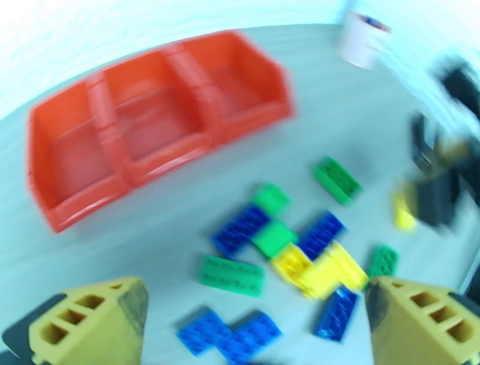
Query: With col = 1 - int(2 * x / width), which index would the red three-compartment tray at (157,109) get, column 1 or column 0?
1) column 1 2) column 0
Result: 1
Query: A guess about which side of the blue brick at (333,321) the green brick at (224,274) is on turned out incorrect. Which side was guessed, left or right?
1) right 2) left
Result: 1
